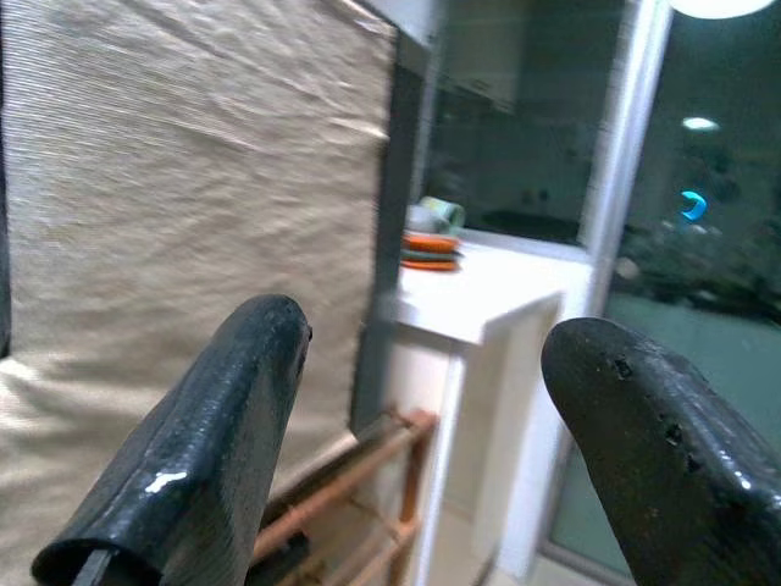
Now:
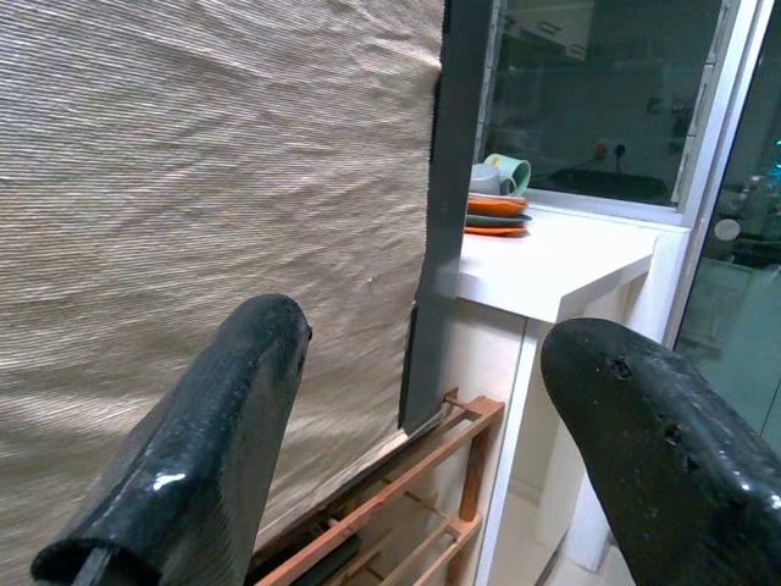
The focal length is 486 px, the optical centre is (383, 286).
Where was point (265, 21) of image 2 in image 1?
[257, 110]
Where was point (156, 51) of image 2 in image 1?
[184, 134]
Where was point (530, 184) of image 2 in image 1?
[464, 224]
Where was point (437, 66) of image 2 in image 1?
[382, 137]
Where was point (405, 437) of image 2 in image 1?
[352, 438]
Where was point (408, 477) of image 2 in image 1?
[356, 475]
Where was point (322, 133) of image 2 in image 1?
[295, 189]
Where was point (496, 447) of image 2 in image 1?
[431, 454]
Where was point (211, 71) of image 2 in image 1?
[219, 146]
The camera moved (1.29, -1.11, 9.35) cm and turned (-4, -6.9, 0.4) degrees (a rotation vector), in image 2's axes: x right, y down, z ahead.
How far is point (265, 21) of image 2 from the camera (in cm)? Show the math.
Same point in image 1: (257, 110)
Lens distortion: small
Corrected for the turn = (257, 110) rotated by (4, 6.9, -0.4) degrees = (314, 76)
Shift in y = 76 − 21 = 55 px
Pixels from centre = 76 − 286 = -210 px
Depth = (focal length × move down − pixels from centre × move ahead) / shift = (486 × (-1.11) − (-210) × 9.35) / 55 = (-539.46 − (-1963.5)) / 55 = 1424.04 / 55 = 25.9 cm
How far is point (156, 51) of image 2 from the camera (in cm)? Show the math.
Same point in image 1: (184, 134)
Lens distortion: small
Corrected for the turn = (184, 134) rotated by (4, 6.9, -0.4) degrees = (244, 104)
Shift in x = 244 − 156 = 88 px
Pixels from centre = 244 − 383 = -139 px
Depth = (focal length × move right − pixels from centre × move ahead) / shift = (486 × 1.29 − (-139) × 9.35) / 88 = (626.94 − (-1299.65)) / 88 = 1926.59 / 88 = 21.9 cm
